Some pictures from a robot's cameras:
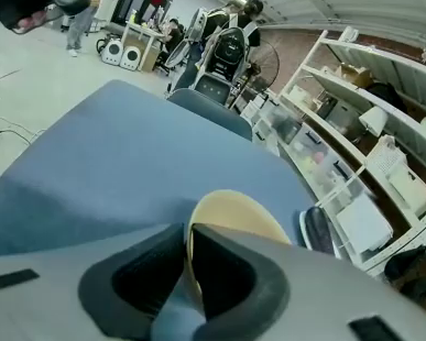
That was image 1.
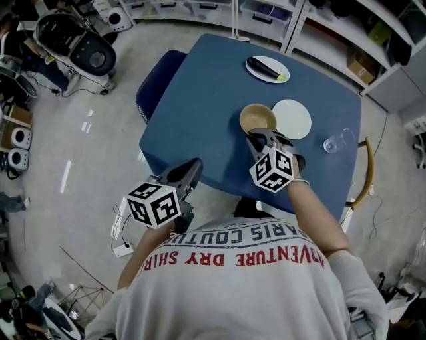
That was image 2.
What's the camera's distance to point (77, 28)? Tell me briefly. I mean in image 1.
About 53.4 inches from the camera.

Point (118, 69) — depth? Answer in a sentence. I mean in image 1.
I'd estimate 80.0 inches.

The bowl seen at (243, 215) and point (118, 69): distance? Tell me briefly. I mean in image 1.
Approximately 114.3 inches.

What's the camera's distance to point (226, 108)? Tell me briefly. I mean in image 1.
Depth: 20.1 inches.

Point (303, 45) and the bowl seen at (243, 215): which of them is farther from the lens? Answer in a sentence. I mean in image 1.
Point (303, 45), it's more distant.

